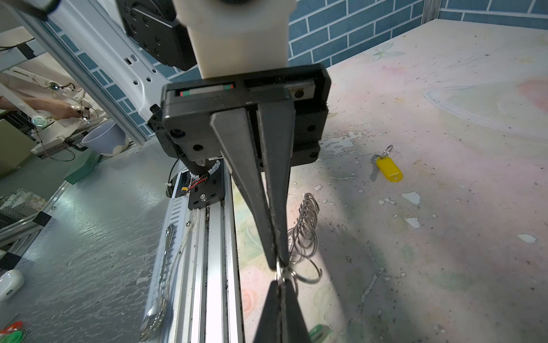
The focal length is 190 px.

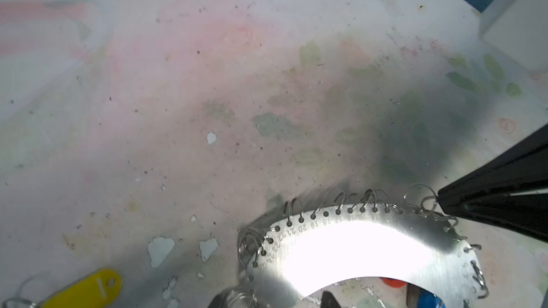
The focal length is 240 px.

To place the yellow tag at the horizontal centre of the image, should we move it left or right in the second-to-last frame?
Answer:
Left.
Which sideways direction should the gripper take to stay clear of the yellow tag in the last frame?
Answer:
Right.
